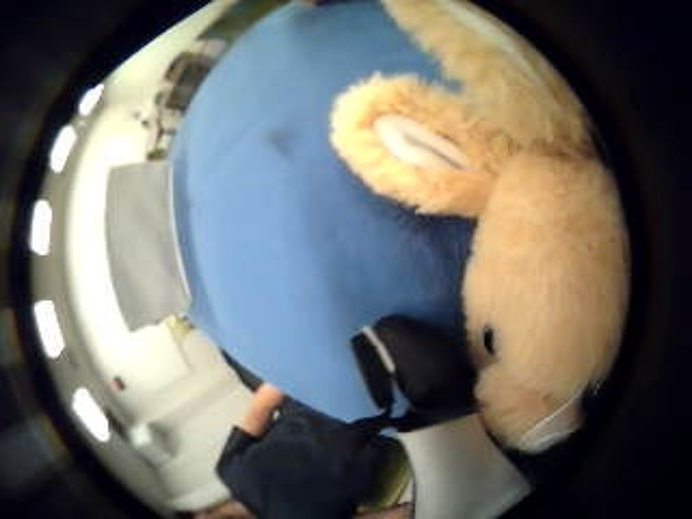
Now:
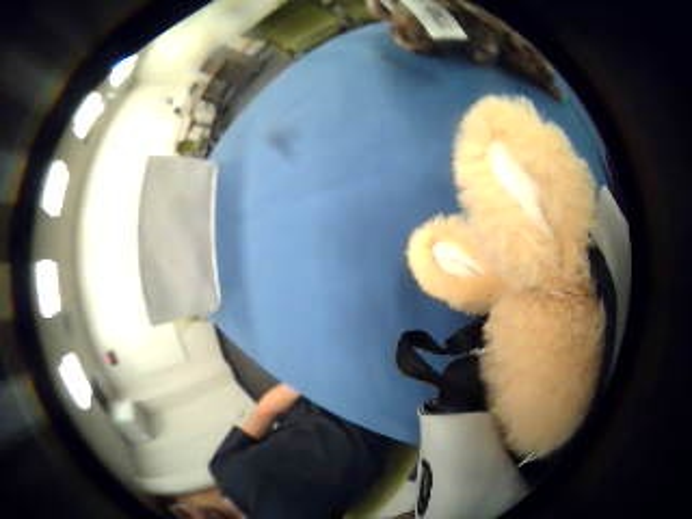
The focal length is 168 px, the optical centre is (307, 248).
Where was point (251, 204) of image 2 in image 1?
[196, 190]
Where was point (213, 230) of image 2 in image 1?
[174, 227]
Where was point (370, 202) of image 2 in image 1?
[279, 148]
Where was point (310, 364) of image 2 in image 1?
[264, 348]
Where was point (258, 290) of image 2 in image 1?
[211, 277]
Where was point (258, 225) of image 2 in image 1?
[201, 209]
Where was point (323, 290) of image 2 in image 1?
[254, 260]
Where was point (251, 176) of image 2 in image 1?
[194, 163]
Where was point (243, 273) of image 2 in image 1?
[199, 263]
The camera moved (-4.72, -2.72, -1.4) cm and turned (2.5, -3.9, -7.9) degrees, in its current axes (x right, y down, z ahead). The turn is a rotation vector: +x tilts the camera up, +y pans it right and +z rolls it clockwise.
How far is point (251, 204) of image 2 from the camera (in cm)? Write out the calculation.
In image 1: (196, 190)
Lens distortion: too large to triangulate
Estimated depth ≈ 21.3 cm
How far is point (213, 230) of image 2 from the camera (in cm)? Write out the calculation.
In image 1: (174, 227)
Lens distortion: too large to triangulate
Estimated depth ≈ 31.0 cm
